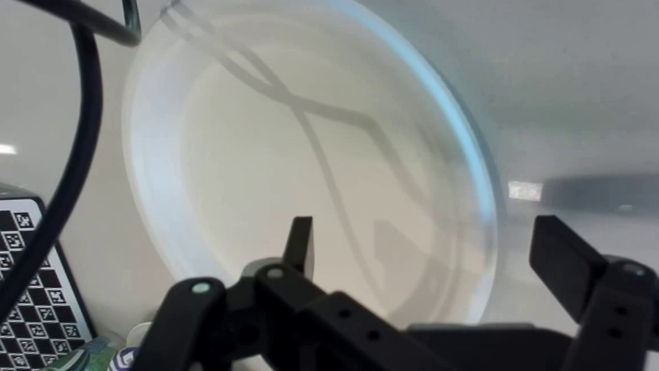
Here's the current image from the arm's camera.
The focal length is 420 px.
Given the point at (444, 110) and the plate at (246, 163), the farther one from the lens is the plate at (246, 163).
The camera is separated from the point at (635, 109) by 14.2 cm.
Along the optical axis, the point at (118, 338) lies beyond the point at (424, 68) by 24.6 cm.
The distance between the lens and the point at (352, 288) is 23.6 cm.
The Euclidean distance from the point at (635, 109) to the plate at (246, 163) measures 18.3 cm.
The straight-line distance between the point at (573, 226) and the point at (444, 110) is 7.1 cm.
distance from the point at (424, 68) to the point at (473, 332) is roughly 10.2 cm
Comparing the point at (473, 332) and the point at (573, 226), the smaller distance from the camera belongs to the point at (473, 332).
